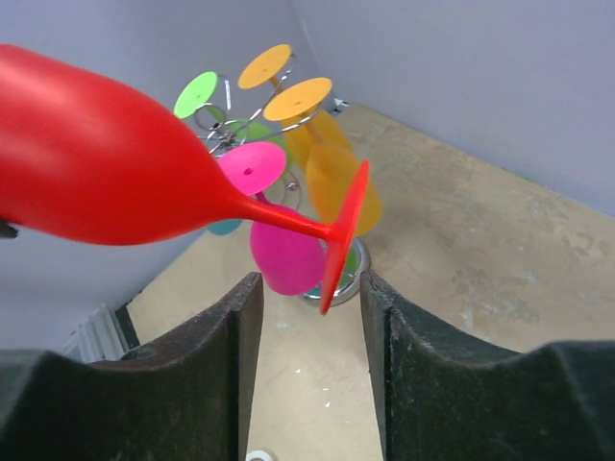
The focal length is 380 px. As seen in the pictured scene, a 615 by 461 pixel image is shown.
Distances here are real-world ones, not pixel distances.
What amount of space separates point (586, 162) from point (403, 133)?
34.7 cm

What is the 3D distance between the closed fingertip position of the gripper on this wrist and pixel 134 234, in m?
0.082

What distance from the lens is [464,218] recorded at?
24.27 inches

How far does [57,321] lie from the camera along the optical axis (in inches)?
31.88

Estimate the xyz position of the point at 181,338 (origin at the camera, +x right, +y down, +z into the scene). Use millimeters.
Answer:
(-30, 23, 84)

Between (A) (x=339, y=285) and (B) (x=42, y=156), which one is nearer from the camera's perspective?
(B) (x=42, y=156)

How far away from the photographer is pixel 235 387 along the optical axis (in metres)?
0.097

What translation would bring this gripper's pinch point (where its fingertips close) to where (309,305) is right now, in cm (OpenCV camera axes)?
(-0.6, 10.4, 49.7)

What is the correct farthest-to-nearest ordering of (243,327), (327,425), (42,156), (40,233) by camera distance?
(40,233), (327,425), (42,156), (243,327)

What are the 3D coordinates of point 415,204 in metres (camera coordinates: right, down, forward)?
(0.181, -0.056, 0.671)

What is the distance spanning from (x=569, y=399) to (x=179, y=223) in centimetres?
16.0

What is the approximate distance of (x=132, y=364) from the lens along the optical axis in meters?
0.062

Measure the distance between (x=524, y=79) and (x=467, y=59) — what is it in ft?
0.292

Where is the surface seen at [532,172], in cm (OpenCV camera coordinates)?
(35.3, -10.2, 60.3)

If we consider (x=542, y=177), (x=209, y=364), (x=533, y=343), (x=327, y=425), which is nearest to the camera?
(x=209, y=364)

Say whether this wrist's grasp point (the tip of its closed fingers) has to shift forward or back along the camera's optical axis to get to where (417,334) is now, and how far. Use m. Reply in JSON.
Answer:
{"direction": "back", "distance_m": 0.066}

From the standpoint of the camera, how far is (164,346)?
0.079m

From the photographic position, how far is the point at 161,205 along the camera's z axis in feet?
0.525

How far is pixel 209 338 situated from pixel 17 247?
2.644ft

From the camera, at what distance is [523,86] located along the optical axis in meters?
0.506

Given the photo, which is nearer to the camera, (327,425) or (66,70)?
(66,70)

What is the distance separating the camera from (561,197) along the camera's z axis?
1.869 ft

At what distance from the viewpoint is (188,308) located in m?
0.757

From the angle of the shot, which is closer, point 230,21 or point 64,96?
point 64,96

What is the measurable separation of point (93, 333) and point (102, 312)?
0.160 feet

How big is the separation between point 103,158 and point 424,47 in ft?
1.907

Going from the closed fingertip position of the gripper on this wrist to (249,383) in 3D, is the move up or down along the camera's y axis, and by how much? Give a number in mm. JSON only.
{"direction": "down", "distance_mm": 31}
